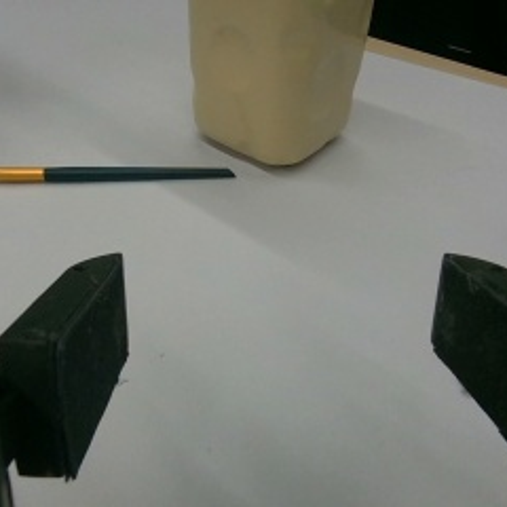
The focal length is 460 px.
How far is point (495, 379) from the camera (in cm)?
8.3
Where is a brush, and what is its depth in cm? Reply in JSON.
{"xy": [106, 172], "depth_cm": 26.7}
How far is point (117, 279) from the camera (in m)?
0.089
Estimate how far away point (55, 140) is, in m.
0.296
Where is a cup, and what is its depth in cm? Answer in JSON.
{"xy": [279, 72], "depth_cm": 23.4}
